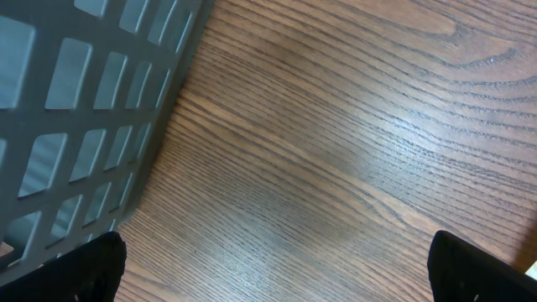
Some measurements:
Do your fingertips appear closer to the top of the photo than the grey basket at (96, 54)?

No

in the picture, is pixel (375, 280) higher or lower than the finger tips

Lower

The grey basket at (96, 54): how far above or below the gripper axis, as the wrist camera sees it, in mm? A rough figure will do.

Up 60 millimeters

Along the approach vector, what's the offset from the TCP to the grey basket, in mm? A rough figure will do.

42 millimeters

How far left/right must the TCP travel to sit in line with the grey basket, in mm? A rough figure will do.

Left 68 millimeters

